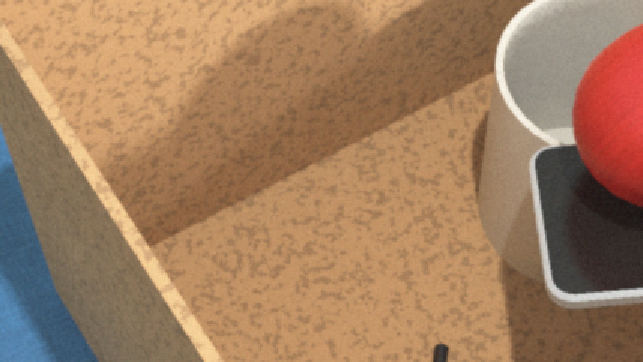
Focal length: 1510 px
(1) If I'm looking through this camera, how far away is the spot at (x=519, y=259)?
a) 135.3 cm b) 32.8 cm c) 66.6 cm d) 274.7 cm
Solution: c
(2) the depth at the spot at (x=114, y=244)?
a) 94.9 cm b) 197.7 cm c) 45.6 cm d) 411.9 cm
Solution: c
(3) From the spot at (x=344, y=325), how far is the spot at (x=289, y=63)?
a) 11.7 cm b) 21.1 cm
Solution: a
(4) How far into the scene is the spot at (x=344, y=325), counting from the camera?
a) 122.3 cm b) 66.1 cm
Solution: b
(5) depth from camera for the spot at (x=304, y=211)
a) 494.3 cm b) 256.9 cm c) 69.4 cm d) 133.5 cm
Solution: c
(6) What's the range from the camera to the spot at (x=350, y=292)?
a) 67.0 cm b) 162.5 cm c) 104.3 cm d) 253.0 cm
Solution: a
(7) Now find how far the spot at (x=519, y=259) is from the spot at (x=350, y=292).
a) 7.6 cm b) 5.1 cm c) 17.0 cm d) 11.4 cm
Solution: a
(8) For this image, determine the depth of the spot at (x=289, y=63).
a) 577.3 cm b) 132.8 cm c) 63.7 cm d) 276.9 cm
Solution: c
